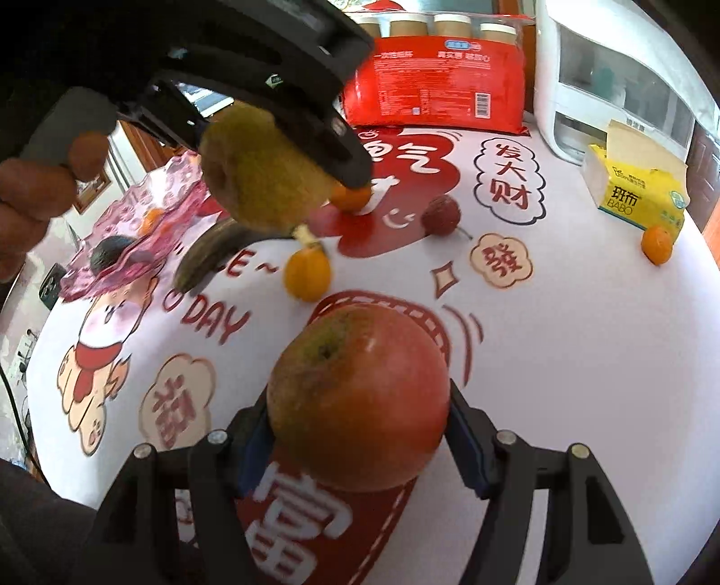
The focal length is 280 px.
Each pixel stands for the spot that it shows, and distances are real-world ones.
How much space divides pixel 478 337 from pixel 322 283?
10.4 cm

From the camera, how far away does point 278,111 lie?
6.7 centimetres

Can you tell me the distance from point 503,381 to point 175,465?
15.9cm

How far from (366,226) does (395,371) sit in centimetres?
17.4

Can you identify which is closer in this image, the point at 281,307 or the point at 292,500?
the point at 292,500

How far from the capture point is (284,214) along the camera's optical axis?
10.3 centimetres

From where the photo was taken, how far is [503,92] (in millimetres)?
264

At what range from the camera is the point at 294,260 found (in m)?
0.18

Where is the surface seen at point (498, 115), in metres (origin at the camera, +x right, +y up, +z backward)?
(0.204, 0.289, -0.295)

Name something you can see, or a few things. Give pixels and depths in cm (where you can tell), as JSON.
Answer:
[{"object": "pink dish", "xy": [131, 234]}, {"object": "apple", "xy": [360, 396], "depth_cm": 7.5}, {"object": "desk", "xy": [563, 360], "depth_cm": 13.6}]

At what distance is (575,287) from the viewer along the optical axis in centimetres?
16.2

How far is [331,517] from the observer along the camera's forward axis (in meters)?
0.11

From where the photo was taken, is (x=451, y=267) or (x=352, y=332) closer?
(x=352, y=332)

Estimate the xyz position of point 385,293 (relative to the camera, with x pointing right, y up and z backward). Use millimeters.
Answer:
(17, 11, -185)

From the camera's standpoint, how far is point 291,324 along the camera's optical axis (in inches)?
7.19

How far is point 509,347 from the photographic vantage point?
0.15 m

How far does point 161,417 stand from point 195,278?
0.12 meters

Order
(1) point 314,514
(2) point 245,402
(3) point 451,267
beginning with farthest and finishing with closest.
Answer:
1. (3) point 451,267
2. (2) point 245,402
3. (1) point 314,514
